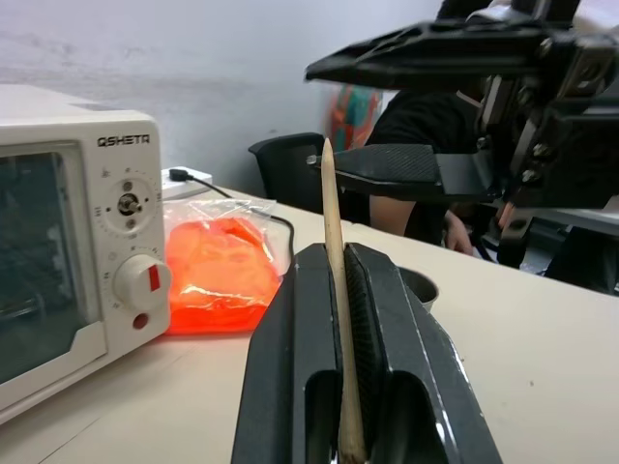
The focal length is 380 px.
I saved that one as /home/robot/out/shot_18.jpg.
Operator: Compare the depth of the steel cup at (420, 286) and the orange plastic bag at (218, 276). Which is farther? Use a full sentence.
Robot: As for the steel cup at (420, 286) and the orange plastic bag at (218, 276), the farther away is the orange plastic bag.
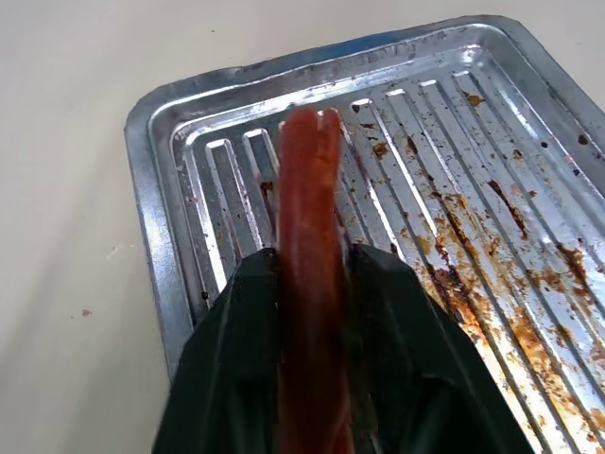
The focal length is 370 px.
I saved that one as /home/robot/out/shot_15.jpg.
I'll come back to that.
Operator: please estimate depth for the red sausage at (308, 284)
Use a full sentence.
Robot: Seen from the camera, the red sausage at (308, 284) lies at a depth of 8.6 centimetres.
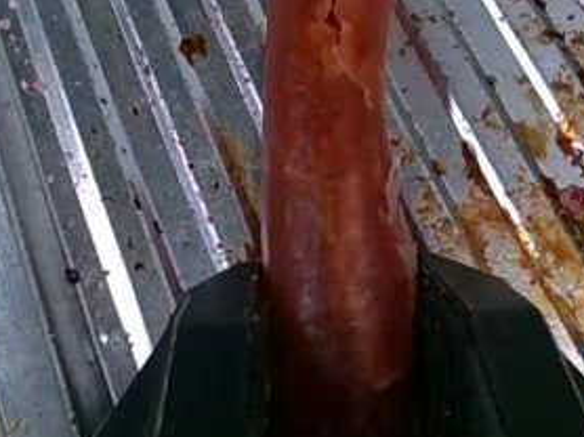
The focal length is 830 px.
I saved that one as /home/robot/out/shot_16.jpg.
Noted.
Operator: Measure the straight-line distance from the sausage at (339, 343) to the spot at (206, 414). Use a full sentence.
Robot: The direct distance between the sausage at (339, 343) and the spot at (206, 414) works out to 2.0 centimetres.
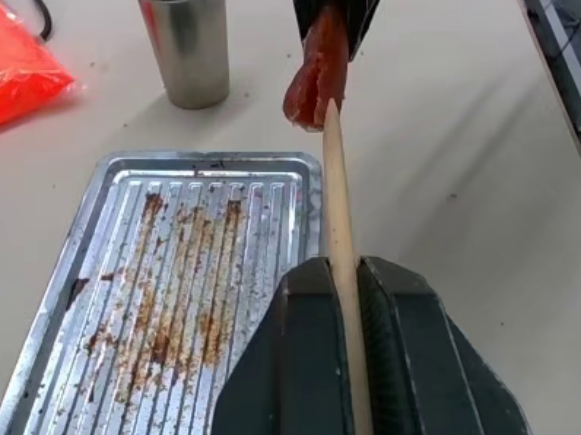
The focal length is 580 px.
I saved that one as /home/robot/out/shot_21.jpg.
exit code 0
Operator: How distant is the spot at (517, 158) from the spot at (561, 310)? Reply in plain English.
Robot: Straight-line distance, the spot at (561, 310) to the spot at (517, 158): 11.6 centimetres.
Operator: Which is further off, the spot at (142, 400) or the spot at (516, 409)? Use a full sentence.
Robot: Ranking the spot at (142, 400) and the spot at (516, 409) by depth, the farther comes out as the spot at (142, 400).
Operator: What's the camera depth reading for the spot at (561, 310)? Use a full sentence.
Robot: From the look of it, the spot at (561, 310) is 27.0 centimetres from the camera.
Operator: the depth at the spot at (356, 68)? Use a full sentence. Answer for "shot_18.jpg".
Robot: The spot at (356, 68) sits 12.0 centimetres from the camera.
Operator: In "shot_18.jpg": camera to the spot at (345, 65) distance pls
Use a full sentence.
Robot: In camera coordinates, the spot at (345, 65) has a depth of 12.1 centimetres.
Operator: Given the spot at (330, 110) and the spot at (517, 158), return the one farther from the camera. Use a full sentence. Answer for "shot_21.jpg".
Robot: Looking at the spot at (330, 110) and the spot at (517, 158), the one further back is the spot at (517, 158).
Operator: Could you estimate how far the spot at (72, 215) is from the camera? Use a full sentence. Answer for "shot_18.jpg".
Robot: The distance between the camera and the spot at (72, 215) comes out to 22.0 centimetres.
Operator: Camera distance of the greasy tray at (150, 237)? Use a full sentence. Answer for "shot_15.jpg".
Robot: The range from the camera to the greasy tray at (150, 237) is 10.1 centimetres.
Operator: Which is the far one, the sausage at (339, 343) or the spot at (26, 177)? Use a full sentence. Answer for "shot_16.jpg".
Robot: Given the sausage at (339, 343) and the spot at (26, 177), the farther one from the lens is the spot at (26, 177).
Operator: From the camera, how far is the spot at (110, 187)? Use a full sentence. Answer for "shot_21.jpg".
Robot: The z-distance from the camera to the spot at (110, 187) is 34.6 centimetres.
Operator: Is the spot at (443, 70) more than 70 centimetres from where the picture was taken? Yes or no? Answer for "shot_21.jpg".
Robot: no
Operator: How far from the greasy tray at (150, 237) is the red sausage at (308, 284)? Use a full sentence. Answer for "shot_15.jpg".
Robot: In the real scene, the red sausage at (308, 284) and the greasy tray at (150, 237) are separated by 4.6 centimetres, point to point.
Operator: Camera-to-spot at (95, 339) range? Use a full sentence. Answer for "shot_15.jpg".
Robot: The distance between the camera and the spot at (95, 339) comes out to 10.0 centimetres.
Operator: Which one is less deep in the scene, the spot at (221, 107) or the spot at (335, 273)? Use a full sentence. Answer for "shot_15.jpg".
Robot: Between the spot at (221, 107) and the spot at (335, 273), the one closer to the camera is the spot at (335, 273).
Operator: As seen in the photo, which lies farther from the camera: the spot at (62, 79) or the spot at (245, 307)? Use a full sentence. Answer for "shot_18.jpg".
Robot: Of the spot at (62, 79) and the spot at (245, 307), the one with the larger depth is the spot at (62, 79).
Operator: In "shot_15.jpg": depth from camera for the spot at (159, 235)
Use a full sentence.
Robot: The spot at (159, 235) is at a depth of 10.2 centimetres.
